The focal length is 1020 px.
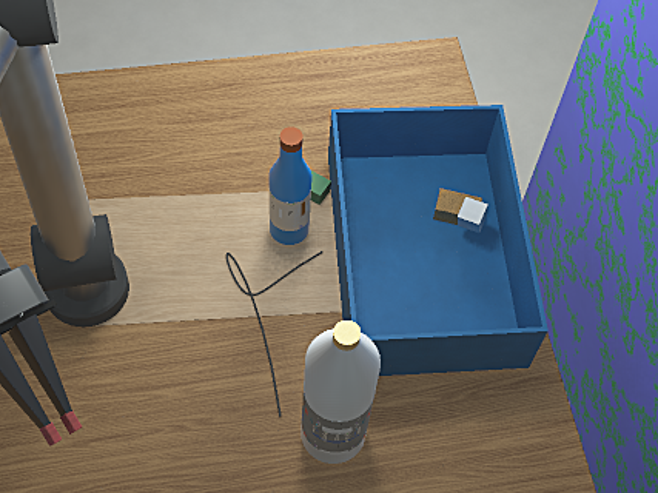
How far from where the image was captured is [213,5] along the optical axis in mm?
2740

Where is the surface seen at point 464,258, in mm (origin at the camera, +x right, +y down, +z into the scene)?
(204, 17, 1537)

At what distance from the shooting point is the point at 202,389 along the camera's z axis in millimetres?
1415

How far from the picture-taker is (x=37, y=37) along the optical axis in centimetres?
103.5

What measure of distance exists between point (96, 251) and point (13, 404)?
0.242m

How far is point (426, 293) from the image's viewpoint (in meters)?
1.503

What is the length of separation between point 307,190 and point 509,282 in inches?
13.31

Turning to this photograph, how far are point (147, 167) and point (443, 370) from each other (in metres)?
0.557

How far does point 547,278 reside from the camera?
2.201 metres

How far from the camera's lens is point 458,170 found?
161.9 centimetres

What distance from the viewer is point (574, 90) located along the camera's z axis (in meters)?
1.923

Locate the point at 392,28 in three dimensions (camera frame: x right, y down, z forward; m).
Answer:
(0.169, -0.581, 2.730)

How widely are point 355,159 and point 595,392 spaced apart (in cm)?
74.9

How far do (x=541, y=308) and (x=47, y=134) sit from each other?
66.8 centimetres

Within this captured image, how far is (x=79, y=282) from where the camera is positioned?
4.502 ft

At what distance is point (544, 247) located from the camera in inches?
86.48

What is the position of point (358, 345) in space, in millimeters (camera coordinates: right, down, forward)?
(33, 110, 1137)

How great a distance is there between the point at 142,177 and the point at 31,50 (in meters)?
0.531
